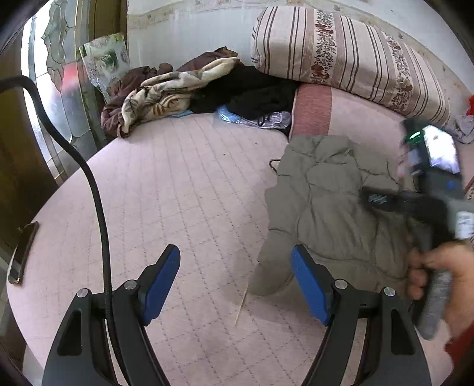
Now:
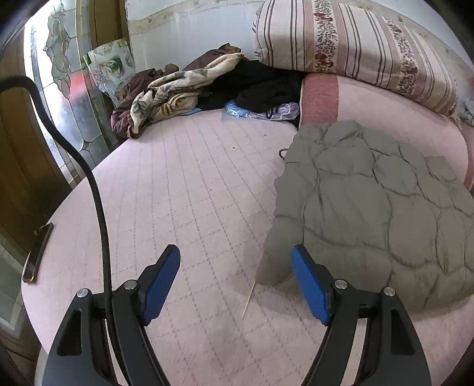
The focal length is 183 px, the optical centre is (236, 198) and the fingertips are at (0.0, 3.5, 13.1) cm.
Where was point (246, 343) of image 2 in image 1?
[239, 351]
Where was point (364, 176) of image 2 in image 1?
[353, 195]
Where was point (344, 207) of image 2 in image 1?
[335, 224]
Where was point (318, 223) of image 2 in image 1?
[311, 237]
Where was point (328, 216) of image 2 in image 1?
[320, 231]
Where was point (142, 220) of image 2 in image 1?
[130, 226]
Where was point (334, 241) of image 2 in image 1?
[326, 255]
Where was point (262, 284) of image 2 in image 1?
[253, 294]
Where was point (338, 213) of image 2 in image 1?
[329, 229]
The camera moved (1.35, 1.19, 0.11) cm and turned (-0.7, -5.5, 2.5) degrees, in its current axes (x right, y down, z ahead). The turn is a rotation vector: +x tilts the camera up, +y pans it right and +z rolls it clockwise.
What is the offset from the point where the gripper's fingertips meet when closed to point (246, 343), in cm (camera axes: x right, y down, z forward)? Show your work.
In image 1: (239, 351)
Lens distortion: large, but it mostly cancels out here
Corrected for the turn = (239, 351) rotated by (0.7, 5.5, -2.5) degrees = (263, 348)
Shift in x = 263 − 246 = 17 px
Pixels from centre = 263 − 236 = 27 px
Depth = (focal length × move right − pixels from centre × move ahead) / shift = (183 × 1.35 − 27 × 0.11) / 17 = (247.05 − 2.97) / 17 = 244.08 / 17 = 14.4 cm
Right of the camera ≈ 1.1 cm
Down from the camera ≈ 14.9 cm
From the fingertips = (right, down, depth) − fingertips = (1.1, 14.9, 14.4) − (0.0, 3.5, 13.1) = (1.1, 11.4, 1.3) cm
Between the fingers? no
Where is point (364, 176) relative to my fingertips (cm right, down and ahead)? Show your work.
In image 1: (353, 195)
Lens distortion: too large to triangulate
Depth by eye ≈ 18.2 cm
Right of the camera ≈ 15.6 cm
Down from the camera ≈ -2.7 cm
From the fingertips = (right, down, depth) − fingertips = (15.6, -2.7, 18.2) − (0.0, 3.5, 13.1) = (15.6, -6.2, 5.1) cm
Between the fingers? no
